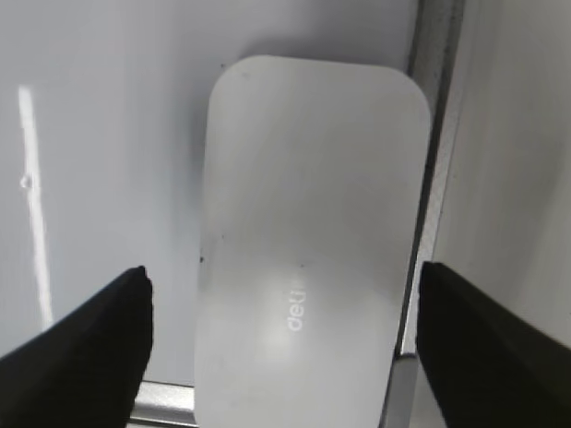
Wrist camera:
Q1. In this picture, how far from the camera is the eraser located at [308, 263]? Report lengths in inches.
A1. 5.5

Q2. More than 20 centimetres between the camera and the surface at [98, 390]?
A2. no

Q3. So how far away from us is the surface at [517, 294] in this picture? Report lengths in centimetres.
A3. 17.2

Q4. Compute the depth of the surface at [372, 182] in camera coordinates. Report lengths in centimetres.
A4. 13.2

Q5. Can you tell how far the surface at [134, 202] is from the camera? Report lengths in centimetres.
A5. 16.9

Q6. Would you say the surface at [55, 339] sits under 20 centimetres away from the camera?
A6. yes

